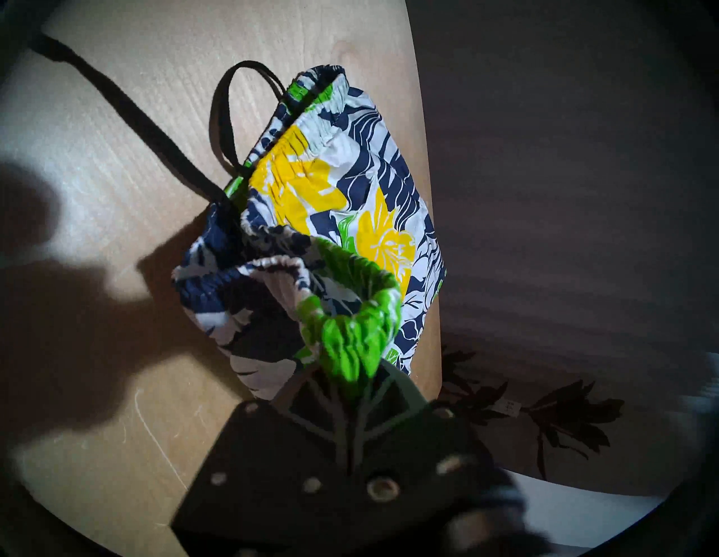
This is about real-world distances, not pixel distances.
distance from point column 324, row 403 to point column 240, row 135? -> Just about 6.1 inches.
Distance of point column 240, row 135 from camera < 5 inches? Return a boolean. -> False
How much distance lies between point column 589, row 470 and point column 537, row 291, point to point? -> I'd say 33.9 inches.
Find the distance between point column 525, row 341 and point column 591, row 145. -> Roughly 36.9 inches in a straight line.
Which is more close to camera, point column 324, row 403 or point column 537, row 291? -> Should be point column 324, row 403.
